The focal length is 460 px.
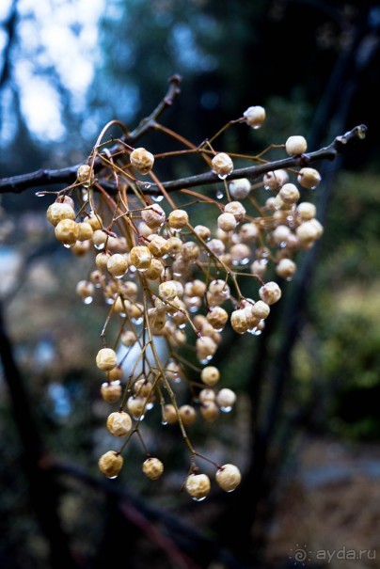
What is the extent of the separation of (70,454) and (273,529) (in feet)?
2.63

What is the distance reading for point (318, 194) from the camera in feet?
4.38

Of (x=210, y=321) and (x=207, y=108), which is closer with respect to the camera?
(x=210, y=321)

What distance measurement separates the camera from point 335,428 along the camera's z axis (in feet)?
8.12

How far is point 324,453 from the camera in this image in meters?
2.31

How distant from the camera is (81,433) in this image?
1.44m

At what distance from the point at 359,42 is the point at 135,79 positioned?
9.01 ft

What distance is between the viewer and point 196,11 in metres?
3.56

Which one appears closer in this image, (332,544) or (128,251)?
(128,251)

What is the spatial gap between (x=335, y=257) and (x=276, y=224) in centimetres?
186

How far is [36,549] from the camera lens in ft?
4.20

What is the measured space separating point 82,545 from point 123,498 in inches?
28.6

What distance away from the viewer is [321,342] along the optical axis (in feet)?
7.57

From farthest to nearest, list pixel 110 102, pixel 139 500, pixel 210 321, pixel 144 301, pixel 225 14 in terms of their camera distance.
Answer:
pixel 225 14
pixel 110 102
pixel 139 500
pixel 210 321
pixel 144 301

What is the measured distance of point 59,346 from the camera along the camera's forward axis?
2.52m

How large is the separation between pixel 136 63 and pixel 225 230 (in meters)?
3.69

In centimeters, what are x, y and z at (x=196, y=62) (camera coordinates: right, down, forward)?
(5, -188, 392)

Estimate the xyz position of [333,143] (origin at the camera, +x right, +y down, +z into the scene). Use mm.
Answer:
(87, -85, 280)

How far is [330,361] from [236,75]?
244 centimetres

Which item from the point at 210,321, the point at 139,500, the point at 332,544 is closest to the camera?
the point at 210,321

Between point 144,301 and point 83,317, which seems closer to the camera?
point 144,301

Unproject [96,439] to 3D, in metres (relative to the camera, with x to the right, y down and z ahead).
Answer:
(-0.33, 0.54, 1.62)

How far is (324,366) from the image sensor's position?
2.25m
